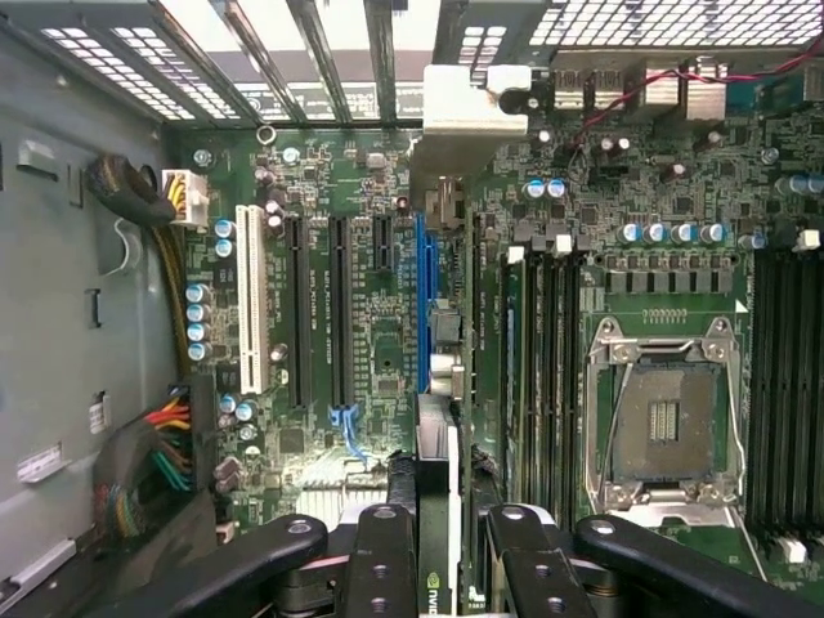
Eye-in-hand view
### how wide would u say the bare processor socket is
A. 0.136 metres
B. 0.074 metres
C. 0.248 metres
B.

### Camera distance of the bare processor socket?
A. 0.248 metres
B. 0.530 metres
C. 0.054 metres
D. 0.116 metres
A.

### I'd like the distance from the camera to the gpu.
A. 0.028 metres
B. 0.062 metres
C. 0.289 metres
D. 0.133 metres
D.

